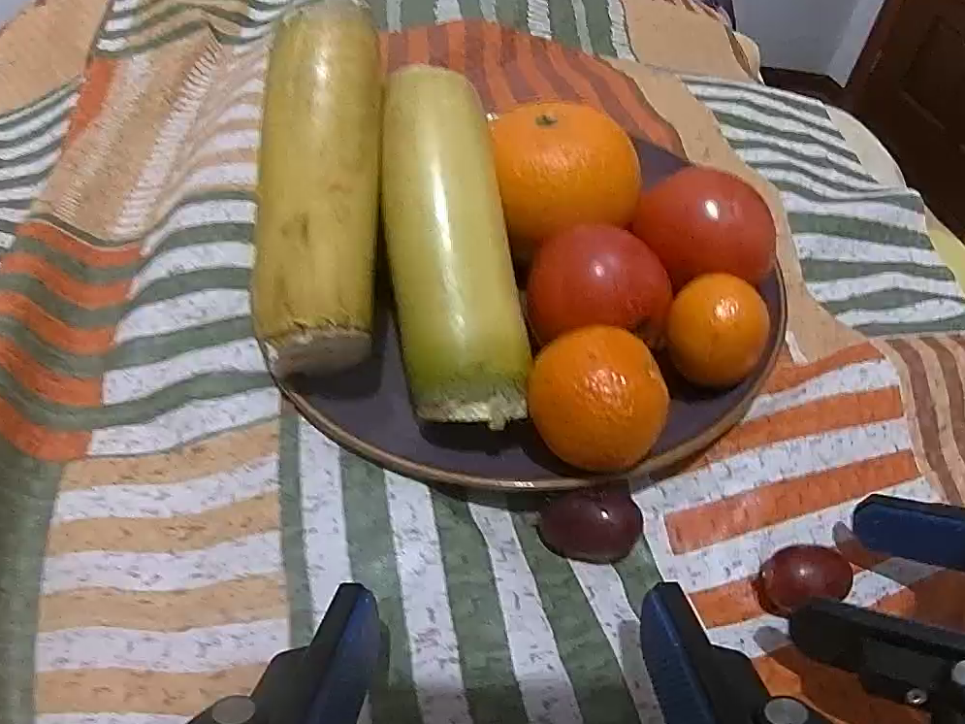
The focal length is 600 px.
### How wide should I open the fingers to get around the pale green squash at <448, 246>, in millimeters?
Probably around 35 millimeters.

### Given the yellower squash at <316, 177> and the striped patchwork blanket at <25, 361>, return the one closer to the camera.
Should be the yellower squash.

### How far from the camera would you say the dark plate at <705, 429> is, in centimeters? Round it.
About 17 centimeters.

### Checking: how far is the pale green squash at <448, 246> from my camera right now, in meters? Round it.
Around 0.16 meters.

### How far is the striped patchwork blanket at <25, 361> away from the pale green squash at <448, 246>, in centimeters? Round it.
Just about 16 centimeters.

